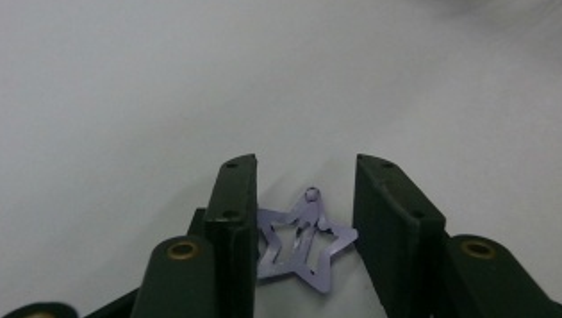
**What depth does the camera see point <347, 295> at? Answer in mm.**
105 mm

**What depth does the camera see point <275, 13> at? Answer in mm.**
165 mm

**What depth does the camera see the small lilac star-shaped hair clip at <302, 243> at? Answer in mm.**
93 mm

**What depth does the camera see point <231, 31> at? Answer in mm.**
158 mm

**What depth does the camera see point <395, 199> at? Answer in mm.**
78 mm

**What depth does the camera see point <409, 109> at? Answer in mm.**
140 mm

